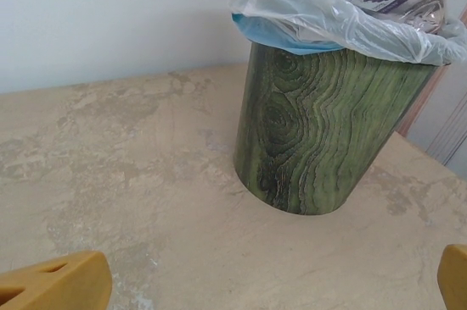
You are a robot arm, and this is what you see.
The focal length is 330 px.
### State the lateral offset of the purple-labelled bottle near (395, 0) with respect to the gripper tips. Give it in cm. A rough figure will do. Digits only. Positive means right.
12

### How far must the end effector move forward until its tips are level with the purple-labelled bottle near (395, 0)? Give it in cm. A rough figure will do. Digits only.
28

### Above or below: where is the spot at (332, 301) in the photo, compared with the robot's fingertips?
below

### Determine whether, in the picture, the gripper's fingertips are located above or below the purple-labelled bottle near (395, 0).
below

